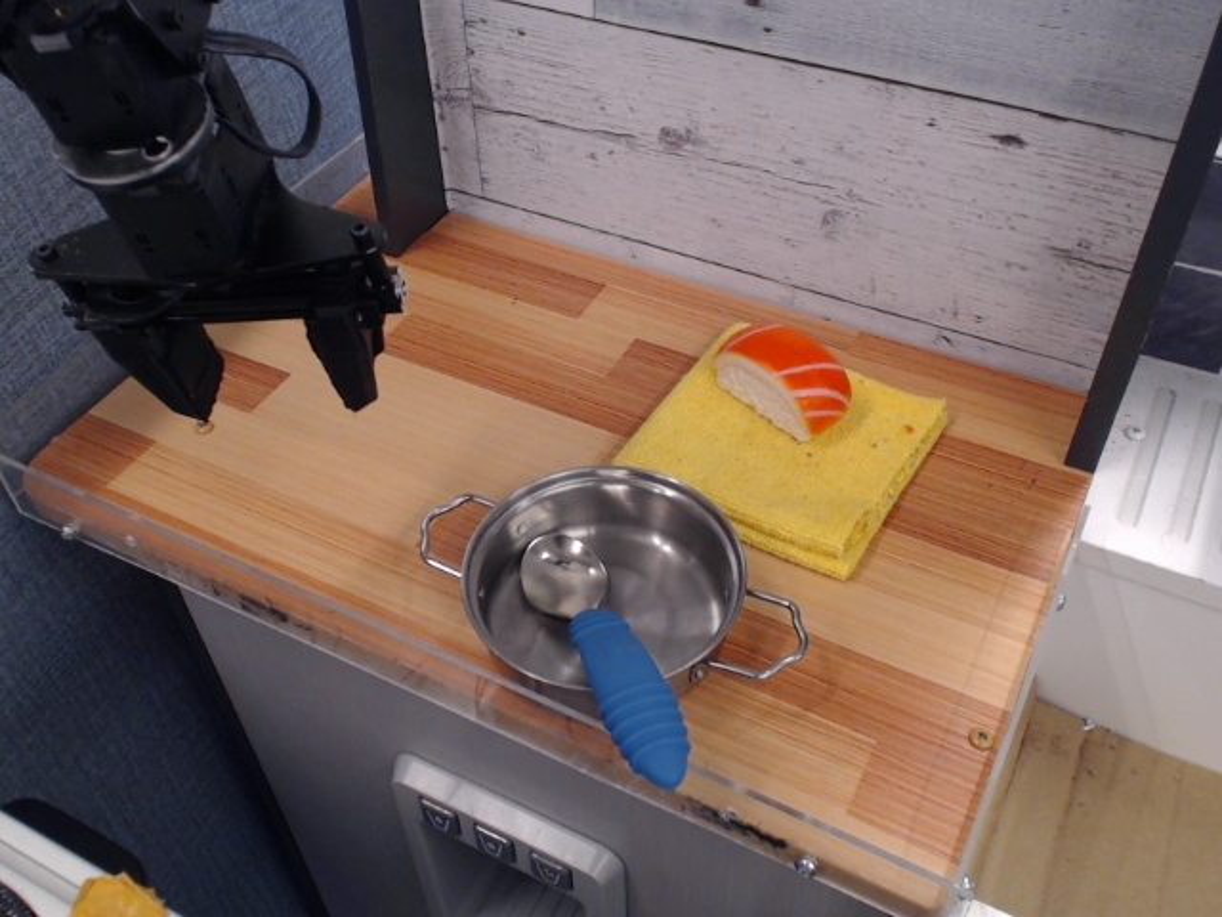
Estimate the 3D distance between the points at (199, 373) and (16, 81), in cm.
11.8
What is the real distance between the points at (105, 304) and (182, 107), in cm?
7.7
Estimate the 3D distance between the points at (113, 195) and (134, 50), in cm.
4.4
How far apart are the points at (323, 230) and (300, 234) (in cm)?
0.7
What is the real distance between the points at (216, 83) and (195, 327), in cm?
9.3
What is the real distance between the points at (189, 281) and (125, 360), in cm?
4.6
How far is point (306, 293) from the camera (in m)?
0.335
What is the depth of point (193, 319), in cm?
34.5
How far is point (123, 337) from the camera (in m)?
0.337
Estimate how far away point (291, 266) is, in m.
0.319
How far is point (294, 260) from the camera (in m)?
0.317
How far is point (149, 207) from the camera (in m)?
0.297
